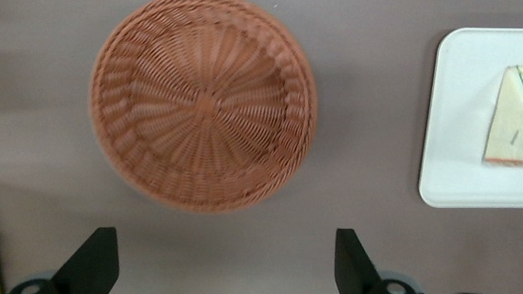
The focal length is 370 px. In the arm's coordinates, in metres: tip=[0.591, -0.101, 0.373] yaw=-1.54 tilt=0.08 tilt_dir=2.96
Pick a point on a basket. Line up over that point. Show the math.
Basket: pixel (204, 101)
Spot straight below the gripper: (250, 90)
Gap right in the image ≈ -0.065 m
Gap up in the image ≈ -0.014 m
Image right, in the arm's axes = (cos(yaw), sin(yaw)) = (cos(-1.54), sin(-1.54)) = (0.031, -1.000)
Image up, in the arm's axes = (-sin(yaw), cos(yaw)) = (1.000, 0.031)
Move = gap right × image right + gap up × image up = -0.065 × (0.031, -1.000) + (-0.014) × (1.000, 0.031) = (-0.016, 0.065) m
Target = tip + move = (0.591, -0.101) + (-0.016, 0.065) = (0.575, -0.036) m
Distance to move = √((-0.016)² + 0.065²) = 0.067 m
Lined up already (within 0.02 m)? 0.067 ≥ 0.02, so no
